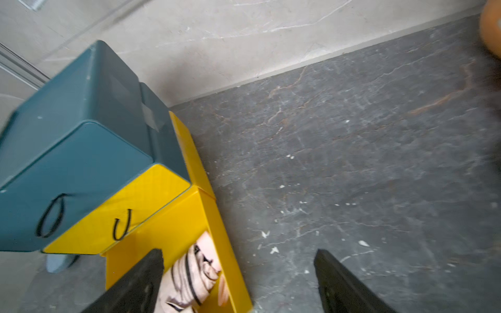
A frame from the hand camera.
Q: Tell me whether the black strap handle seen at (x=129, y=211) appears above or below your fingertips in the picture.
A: above
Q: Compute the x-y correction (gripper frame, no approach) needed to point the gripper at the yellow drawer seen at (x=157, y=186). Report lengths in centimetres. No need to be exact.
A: left: 12 cm, down: 5 cm
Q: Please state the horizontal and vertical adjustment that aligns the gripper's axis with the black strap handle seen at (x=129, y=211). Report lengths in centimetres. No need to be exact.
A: left: 16 cm, down: 8 cm
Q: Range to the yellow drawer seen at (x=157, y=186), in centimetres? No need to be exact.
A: 23 cm
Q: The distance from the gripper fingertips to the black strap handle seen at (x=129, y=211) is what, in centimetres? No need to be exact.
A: 21 cm
